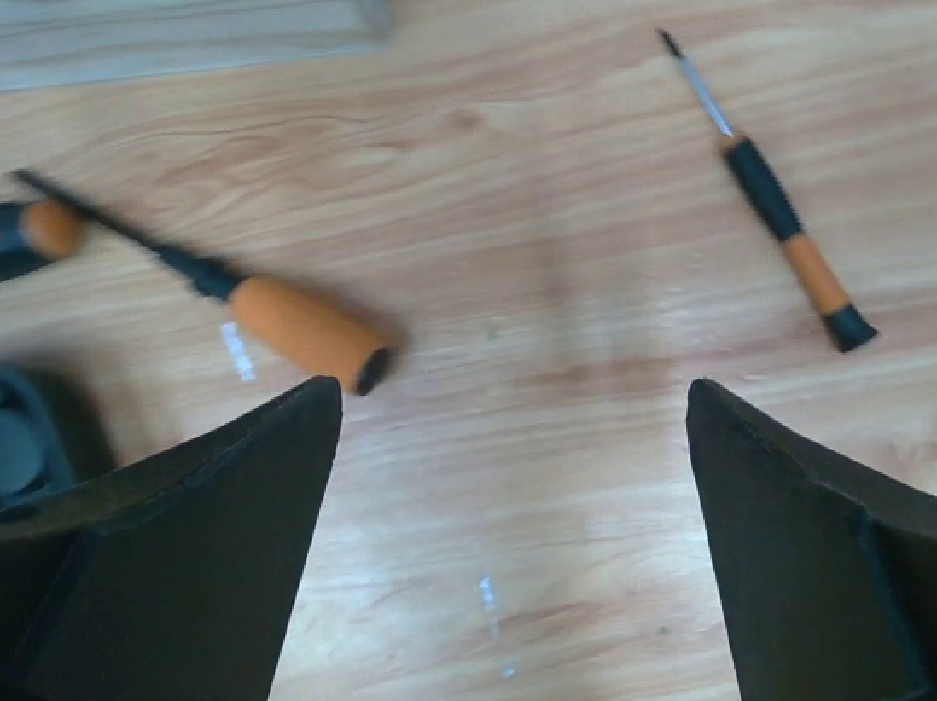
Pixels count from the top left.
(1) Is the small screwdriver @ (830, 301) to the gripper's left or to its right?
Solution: Pretty sure it's right.
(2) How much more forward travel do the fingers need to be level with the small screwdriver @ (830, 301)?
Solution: Around 8.3 centimetres to go.
